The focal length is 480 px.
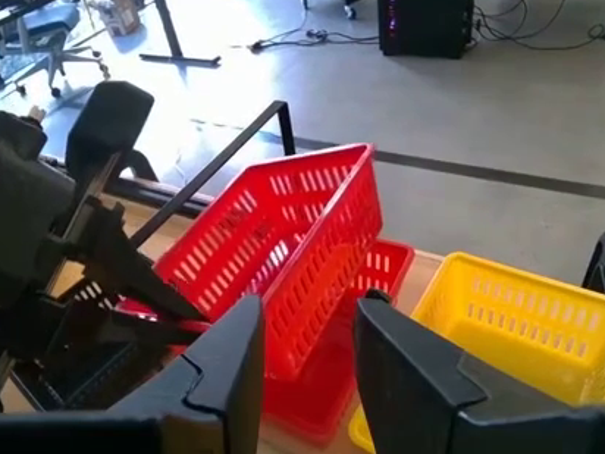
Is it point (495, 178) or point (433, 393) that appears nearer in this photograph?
point (433, 393)

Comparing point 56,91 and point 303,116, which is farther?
point 56,91

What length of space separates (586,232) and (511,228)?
0.783ft

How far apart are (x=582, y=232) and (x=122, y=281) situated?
1.86 meters

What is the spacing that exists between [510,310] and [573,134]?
85.28 inches

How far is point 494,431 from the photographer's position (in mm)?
55

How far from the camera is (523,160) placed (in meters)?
2.10

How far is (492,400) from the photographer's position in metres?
0.06

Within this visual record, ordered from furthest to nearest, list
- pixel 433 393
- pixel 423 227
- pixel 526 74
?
1. pixel 526 74
2. pixel 423 227
3. pixel 433 393

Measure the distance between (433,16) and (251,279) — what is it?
284.6 cm

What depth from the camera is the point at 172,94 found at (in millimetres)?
3183

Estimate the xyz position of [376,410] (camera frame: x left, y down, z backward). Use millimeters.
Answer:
(-14, 34, -90)

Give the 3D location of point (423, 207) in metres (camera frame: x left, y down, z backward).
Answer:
(-0.484, -0.076, -1.976)

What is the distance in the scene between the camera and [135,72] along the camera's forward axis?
141.89 inches

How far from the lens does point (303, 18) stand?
12.517 feet

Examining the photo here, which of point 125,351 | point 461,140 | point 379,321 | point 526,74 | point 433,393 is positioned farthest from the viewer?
point 526,74

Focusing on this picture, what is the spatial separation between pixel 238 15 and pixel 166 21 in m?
0.74

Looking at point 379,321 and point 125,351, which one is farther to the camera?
point 125,351

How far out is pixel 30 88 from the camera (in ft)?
11.87

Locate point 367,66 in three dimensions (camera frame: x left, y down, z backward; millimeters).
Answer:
(-398, -992, -3017)

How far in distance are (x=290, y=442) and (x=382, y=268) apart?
152 millimetres

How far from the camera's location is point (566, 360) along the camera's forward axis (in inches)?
13.28

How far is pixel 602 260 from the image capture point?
0.40m
